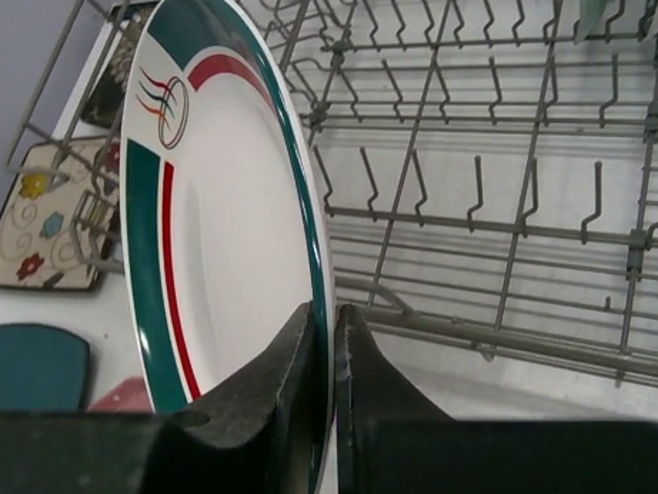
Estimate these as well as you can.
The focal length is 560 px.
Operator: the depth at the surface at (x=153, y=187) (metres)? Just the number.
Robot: 0.264
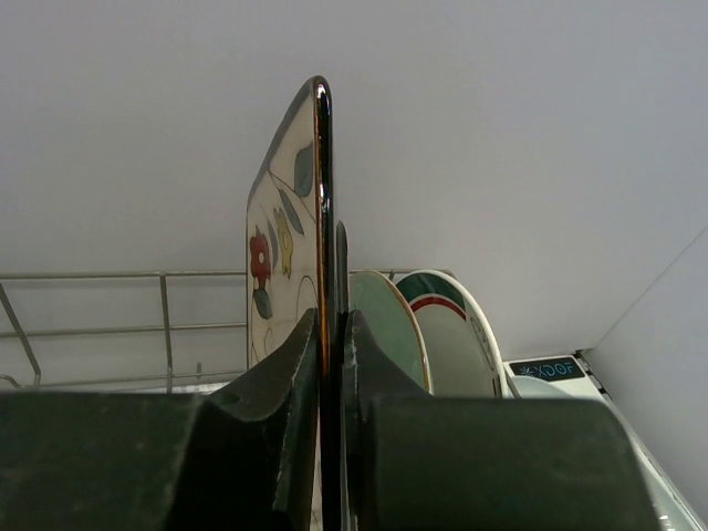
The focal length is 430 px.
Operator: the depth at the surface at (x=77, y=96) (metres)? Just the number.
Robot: 0.242
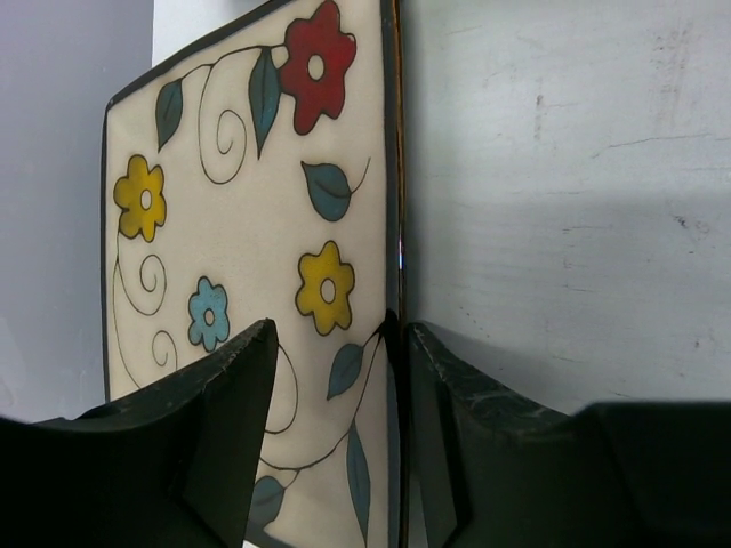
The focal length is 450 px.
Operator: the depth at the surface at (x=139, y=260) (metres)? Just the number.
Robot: 0.226
